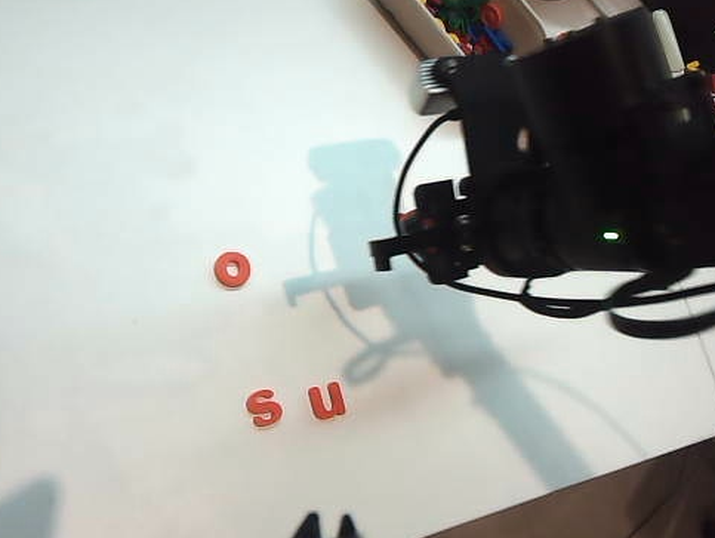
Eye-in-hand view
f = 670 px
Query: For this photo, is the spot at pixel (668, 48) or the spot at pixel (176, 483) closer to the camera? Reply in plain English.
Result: The spot at pixel (176, 483) is in front.
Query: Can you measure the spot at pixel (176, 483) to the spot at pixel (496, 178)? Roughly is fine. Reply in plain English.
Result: ~0.26 m
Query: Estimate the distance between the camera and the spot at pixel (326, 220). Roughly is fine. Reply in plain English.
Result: 0.52 m from the camera.
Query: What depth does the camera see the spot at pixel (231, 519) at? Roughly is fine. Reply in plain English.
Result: The spot at pixel (231, 519) sits about 0.42 m away.
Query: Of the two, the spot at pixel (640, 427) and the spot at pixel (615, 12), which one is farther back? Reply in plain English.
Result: The spot at pixel (615, 12) lies farther out.
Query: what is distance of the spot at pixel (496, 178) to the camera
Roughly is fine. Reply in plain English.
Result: Maybe 0.36 m.
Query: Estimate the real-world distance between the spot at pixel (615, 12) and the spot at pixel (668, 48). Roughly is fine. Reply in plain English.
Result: My estimate is 0.12 m.
